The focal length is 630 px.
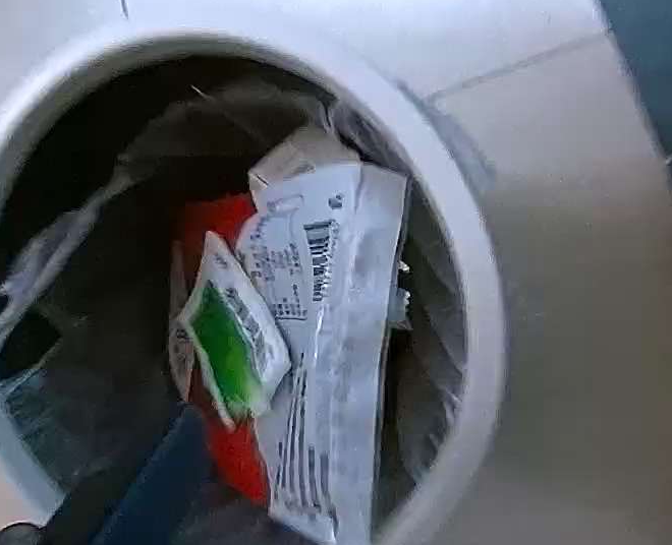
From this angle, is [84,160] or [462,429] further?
[84,160]

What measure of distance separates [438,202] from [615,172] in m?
0.278

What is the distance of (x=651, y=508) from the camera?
1.341ft

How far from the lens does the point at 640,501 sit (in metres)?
0.410

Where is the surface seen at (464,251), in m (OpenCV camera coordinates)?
(0.038, -0.006, 0.182)

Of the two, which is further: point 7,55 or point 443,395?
point 7,55

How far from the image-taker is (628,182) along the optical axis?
40.0 centimetres

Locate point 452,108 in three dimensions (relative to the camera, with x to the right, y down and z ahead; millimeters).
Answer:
(80, -115, 424)

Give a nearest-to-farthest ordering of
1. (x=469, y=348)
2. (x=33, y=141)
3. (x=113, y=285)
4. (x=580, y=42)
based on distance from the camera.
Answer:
(x=469, y=348) < (x=33, y=141) < (x=113, y=285) < (x=580, y=42)

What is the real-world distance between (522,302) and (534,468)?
0.124m

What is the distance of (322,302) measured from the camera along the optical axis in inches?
8.71

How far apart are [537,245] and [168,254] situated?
0.800ft

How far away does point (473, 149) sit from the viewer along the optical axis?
423mm

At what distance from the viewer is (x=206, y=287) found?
297 millimetres

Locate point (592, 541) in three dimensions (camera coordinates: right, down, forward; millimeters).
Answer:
(185, 210, 420)

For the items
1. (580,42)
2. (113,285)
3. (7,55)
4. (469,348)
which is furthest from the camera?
(7,55)

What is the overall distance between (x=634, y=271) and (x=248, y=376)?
282 mm

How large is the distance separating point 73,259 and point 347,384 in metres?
0.164

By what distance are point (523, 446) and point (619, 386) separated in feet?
0.267

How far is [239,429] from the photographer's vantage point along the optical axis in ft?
0.951

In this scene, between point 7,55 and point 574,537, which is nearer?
point 574,537

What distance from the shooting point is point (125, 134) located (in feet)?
0.895

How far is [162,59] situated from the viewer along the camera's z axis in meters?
0.229
